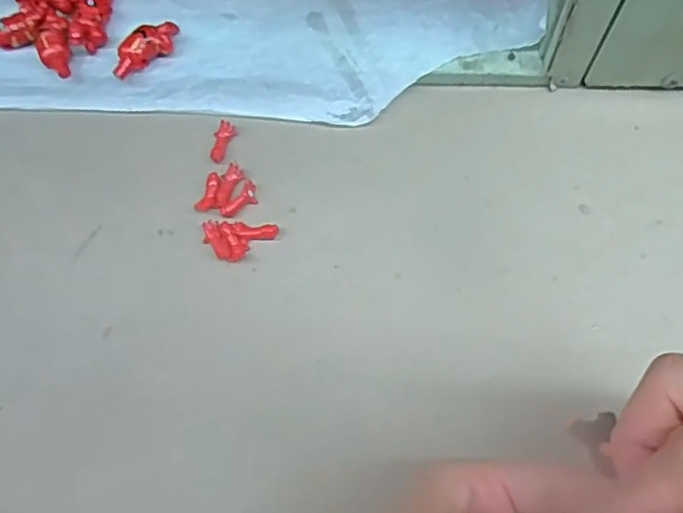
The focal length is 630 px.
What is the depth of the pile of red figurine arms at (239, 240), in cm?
31.6
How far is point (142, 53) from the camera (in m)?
0.327
